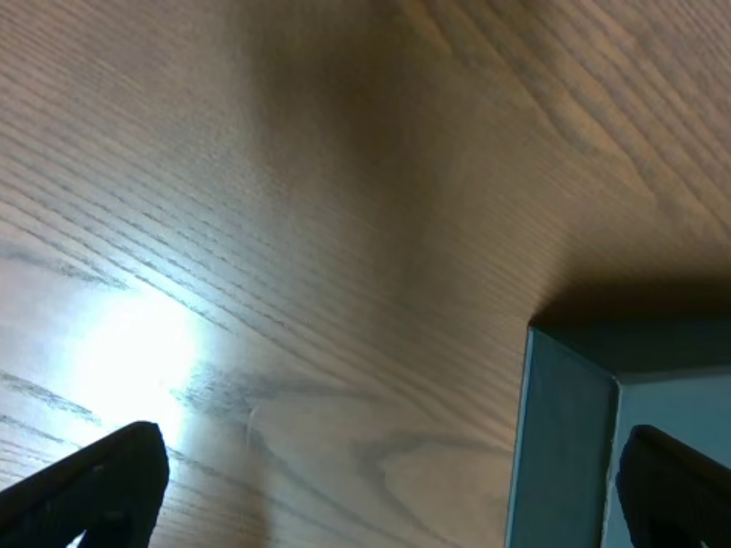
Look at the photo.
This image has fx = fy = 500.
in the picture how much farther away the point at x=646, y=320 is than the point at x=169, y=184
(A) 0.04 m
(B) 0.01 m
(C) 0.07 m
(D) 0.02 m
C
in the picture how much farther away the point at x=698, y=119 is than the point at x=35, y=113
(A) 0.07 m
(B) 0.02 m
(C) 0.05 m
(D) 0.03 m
A
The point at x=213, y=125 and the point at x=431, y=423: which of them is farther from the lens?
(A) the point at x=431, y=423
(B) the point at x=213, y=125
A
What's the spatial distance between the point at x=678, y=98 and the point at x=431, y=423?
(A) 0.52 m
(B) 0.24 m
B
